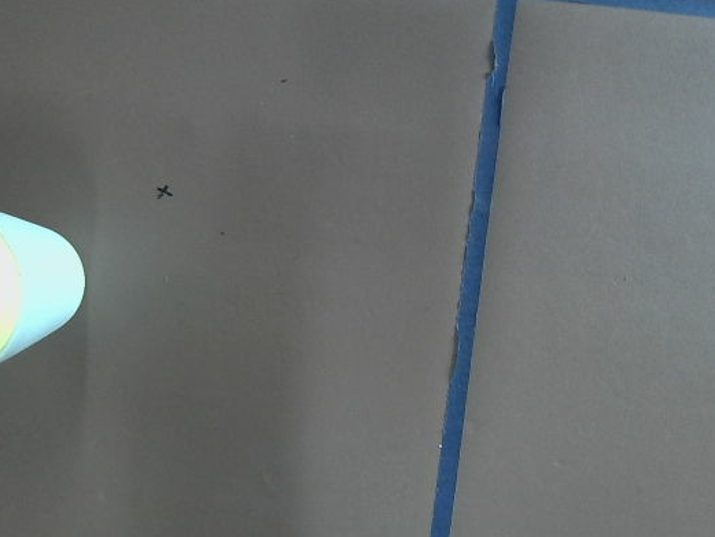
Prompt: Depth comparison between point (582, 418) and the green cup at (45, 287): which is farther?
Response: Point (582, 418), I'd say.

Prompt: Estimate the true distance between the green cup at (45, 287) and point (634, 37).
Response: approx 0.310 meters

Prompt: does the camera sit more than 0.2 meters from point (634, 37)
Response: Yep

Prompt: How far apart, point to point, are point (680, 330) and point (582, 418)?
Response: That's roughly 0.068 meters.

